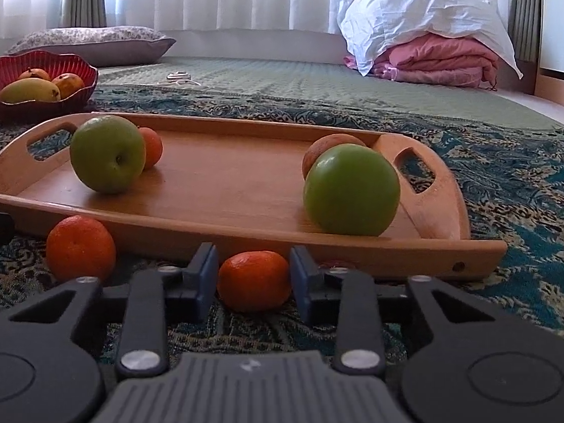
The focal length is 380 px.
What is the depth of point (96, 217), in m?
0.197
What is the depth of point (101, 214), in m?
0.198
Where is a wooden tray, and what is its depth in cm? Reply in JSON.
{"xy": [433, 244], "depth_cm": 18.5}
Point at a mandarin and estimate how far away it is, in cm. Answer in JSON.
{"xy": [254, 280], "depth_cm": 16.1}
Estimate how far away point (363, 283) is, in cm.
8.9
